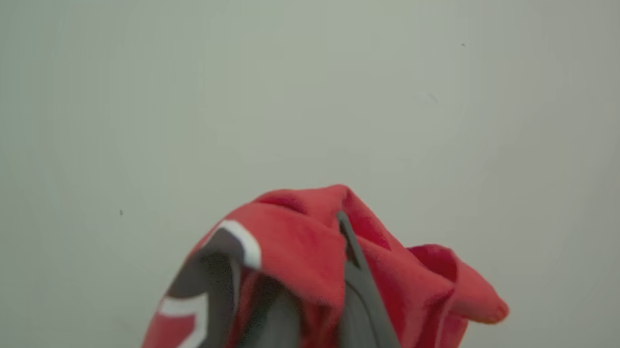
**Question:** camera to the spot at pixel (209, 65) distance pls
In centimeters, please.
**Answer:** 42.6

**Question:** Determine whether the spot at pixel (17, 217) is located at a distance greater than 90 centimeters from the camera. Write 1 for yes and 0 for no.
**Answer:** 0

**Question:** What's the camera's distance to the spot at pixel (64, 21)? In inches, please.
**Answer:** 15.1

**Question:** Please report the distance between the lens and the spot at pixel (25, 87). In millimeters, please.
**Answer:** 380

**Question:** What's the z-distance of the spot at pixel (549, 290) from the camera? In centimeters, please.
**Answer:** 57.7

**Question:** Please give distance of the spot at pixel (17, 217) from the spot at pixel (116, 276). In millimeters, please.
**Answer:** 129

